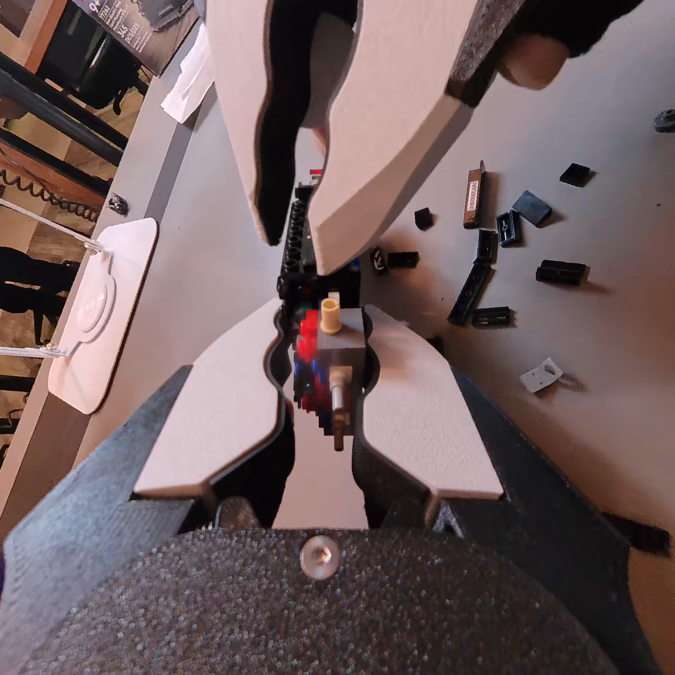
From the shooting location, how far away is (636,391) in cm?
12.5

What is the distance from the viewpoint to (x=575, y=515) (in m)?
0.061

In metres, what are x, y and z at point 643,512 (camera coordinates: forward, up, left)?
(0.117, -0.060, -0.104)

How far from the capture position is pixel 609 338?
133mm

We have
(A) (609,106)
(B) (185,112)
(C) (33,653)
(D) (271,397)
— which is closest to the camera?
(C) (33,653)

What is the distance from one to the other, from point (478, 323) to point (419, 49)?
0.120m

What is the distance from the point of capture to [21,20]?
1.628m

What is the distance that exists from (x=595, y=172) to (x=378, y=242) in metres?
0.105

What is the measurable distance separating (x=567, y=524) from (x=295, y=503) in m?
0.157

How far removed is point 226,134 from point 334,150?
0.326 m

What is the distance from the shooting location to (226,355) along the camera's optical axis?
95 millimetres

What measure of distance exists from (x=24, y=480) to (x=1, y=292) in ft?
6.615

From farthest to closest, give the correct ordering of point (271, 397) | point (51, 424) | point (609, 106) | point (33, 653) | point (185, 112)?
1. point (51, 424)
2. point (185, 112)
3. point (609, 106)
4. point (271, 397)
5. point (33, 653)

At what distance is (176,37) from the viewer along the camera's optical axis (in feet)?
1.473

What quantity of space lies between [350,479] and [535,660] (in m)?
0.138

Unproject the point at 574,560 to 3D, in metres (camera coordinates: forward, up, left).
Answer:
(0.055, -0.036, -0.038)

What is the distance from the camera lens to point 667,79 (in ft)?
0.466

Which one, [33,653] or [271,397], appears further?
[271,397]

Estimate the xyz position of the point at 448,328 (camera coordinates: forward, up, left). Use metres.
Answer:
(0.166, 0.005, -0.055)

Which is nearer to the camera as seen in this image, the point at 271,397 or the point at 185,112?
the point at 271,397

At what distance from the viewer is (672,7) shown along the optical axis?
14.7 centimetres

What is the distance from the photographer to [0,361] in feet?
9.374

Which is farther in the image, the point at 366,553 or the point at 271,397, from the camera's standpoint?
the point at 271,397
